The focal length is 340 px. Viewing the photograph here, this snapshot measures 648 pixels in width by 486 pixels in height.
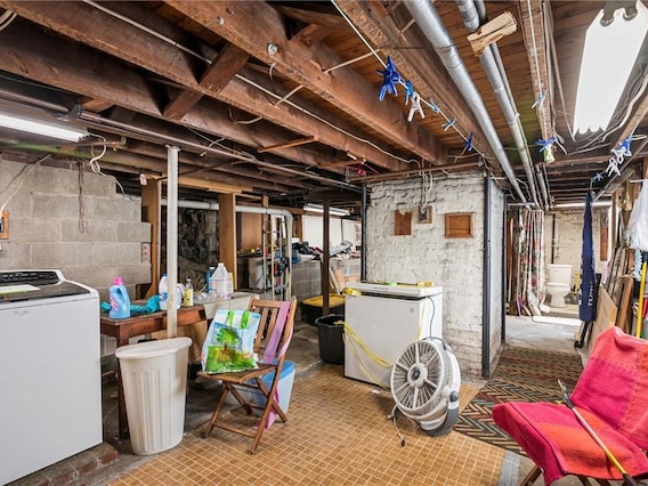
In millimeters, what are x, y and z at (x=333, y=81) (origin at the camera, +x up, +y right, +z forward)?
(827, 53, 1739)

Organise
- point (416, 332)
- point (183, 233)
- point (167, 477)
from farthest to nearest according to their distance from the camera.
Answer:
point (183, 233) → point (416, 332) → point (167, 477)

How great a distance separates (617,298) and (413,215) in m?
2.11

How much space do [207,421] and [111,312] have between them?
3.58 ft

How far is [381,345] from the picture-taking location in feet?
10.5

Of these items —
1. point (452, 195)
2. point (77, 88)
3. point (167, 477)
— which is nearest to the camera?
point (77, 88)

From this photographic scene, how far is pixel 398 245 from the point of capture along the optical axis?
4064 mm

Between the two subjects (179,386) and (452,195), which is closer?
(179,386)

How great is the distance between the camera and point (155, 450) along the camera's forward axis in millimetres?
2233

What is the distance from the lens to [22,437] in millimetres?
1884

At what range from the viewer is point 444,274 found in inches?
146

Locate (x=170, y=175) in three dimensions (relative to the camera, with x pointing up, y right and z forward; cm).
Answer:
(51, -114, 259)

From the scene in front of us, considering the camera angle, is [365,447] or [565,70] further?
[365,447]

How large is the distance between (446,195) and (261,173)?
2110 mm

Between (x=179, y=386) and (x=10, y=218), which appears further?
(x=10, y=218)

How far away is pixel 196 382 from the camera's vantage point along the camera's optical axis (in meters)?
3.33

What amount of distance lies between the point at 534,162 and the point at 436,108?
2.07 meters

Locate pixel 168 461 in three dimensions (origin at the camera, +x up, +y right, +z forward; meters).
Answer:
(-1.37, -0.97, 2.17)

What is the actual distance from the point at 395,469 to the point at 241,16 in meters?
2.47

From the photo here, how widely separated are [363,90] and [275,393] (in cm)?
218

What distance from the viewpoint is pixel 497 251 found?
4231 millimetres

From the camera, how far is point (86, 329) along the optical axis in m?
2.14

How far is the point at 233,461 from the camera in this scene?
2.17m
